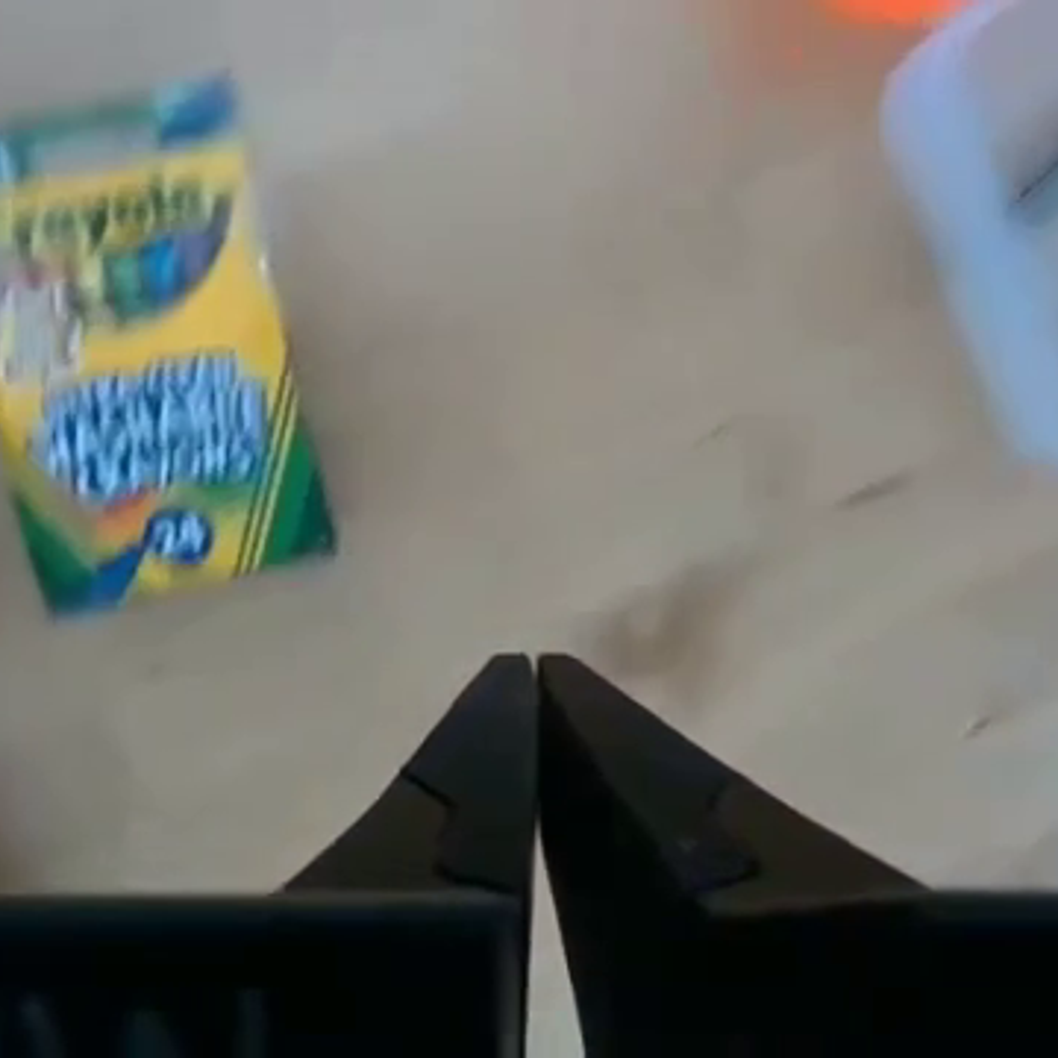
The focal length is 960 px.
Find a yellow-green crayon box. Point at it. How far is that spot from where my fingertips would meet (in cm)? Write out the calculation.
Where the fingertips would meet: at (523, 705), depth ≈ 11.0 cm
Yellow-green crayon box: at (95, 210), depth ≈ 20.3 cm
Ahead = object depth - fingertip depth = 20.3 - 11.0 = 9.3 cm
Right of the fingertips ≈ -8.3 cm
Down from the fingertips ≈ -9.0 cm
Total distance = √(ahead² + right² + down²) = √(9.3² + (-8.3)² + (-9.0)²) = 15.4 cm
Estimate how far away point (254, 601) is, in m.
0.26
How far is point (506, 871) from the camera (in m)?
0.06
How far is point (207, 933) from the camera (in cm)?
3.5
